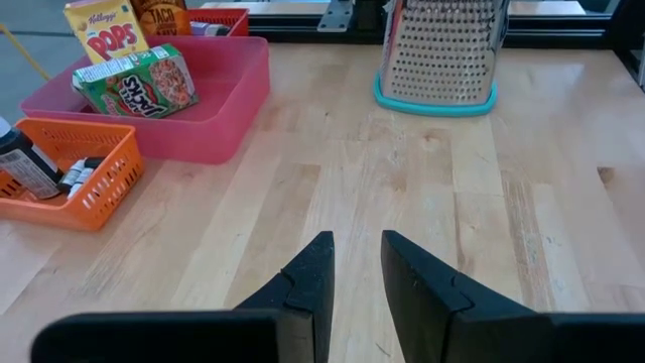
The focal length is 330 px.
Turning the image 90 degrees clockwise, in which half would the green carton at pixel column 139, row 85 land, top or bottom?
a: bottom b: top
b
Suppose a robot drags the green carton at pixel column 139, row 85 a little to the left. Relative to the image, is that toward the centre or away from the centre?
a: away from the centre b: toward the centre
a
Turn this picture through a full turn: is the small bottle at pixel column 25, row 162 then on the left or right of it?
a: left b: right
a
